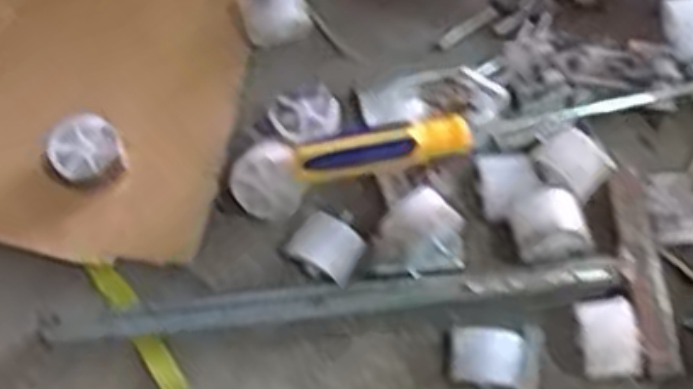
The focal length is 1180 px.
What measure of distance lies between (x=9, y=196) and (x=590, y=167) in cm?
29.4

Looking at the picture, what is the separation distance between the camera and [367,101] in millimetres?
620

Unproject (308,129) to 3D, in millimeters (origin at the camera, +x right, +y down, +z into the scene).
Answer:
(-20, -33, 609)

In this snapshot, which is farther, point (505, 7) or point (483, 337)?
point (505, 7)

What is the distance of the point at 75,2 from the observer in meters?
0.64

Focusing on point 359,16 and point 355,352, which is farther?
point 359,16

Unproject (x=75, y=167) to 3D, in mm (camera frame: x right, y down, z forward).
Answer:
(-134, -14, 596)

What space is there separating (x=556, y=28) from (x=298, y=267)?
19.3cm

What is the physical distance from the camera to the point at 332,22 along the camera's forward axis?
0.65 metres

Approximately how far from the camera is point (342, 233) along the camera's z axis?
0.59 metres

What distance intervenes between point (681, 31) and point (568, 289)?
157 mm

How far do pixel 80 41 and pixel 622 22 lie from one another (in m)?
0.30

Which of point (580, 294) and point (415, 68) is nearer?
point (580, 294)

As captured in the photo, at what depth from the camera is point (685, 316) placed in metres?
0.58

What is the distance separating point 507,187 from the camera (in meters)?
0.60

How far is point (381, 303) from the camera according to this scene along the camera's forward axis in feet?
1.92

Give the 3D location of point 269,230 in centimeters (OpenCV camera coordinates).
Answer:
(-3.9, 1.8, 61.2)

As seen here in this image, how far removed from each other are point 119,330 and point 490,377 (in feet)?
0.60

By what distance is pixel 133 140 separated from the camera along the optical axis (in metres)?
0.62

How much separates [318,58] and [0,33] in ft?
0.55

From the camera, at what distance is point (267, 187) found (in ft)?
1.96
